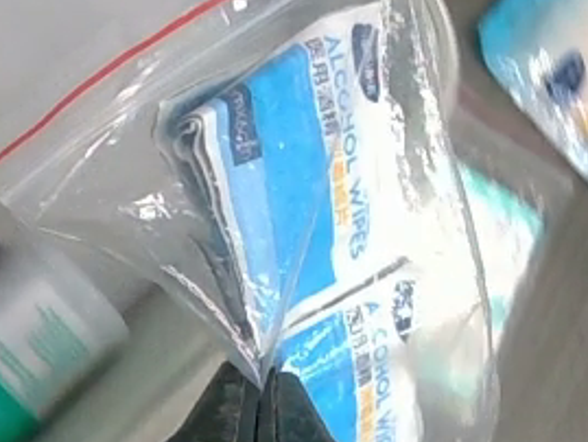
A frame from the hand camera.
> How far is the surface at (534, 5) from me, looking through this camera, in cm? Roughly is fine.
39
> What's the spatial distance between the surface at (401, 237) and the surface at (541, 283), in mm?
247
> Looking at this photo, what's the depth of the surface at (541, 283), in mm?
393
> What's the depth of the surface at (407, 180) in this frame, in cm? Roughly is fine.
16
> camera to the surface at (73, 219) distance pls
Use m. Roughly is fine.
0.13
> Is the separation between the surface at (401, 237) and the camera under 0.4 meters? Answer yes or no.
Yes
